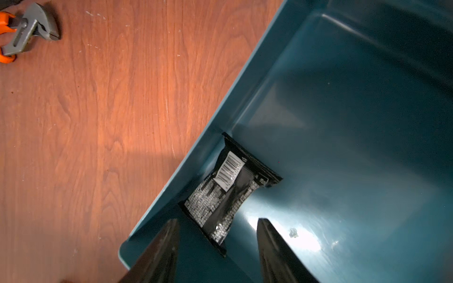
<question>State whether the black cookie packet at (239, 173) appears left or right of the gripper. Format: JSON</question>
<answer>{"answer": "right"}</answer>
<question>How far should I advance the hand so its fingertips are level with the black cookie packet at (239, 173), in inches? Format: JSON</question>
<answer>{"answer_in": 1.3}</answer>
